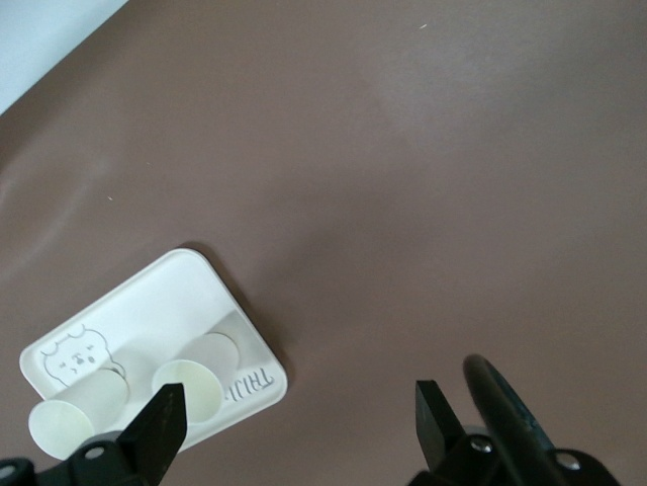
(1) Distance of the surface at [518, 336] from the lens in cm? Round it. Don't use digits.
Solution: Forty-three centimetres
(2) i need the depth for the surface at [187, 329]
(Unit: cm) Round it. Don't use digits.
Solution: Forty-eight centimetres
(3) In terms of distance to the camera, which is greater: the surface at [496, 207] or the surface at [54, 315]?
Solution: The surface at [54, 315]
